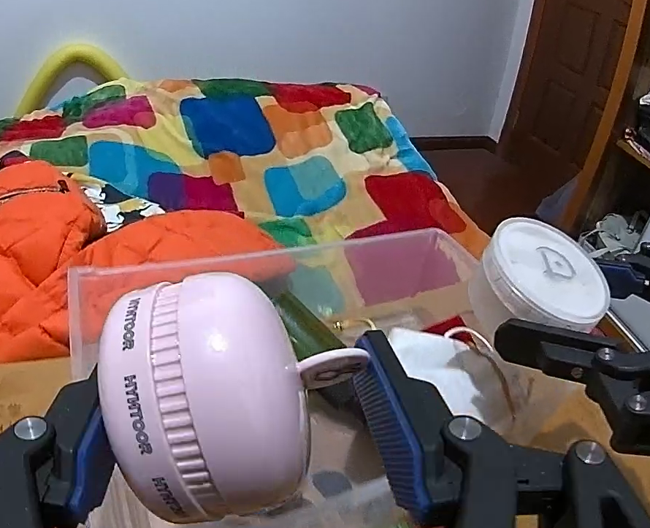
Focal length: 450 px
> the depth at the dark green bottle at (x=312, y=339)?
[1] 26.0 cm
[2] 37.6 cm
1
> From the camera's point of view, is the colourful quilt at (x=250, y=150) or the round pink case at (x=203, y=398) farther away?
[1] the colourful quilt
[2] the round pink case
1
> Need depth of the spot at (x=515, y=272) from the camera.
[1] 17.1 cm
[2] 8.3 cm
1
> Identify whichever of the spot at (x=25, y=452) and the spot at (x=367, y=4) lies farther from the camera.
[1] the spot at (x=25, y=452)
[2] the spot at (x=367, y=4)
2
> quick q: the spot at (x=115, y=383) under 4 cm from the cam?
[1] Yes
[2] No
2
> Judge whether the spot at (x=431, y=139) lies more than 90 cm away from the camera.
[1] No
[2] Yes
2
